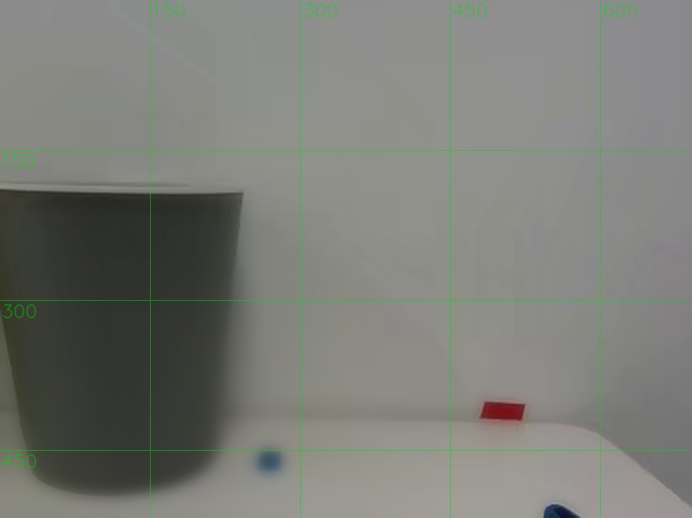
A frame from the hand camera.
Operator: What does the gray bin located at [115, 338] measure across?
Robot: Measured across, the gray bin located at [115, 338] comes to 166 millimeters.
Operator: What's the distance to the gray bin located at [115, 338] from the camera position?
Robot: In this image, the depth of the gray bin located at [115, 338] is roughly 471 millimeters.
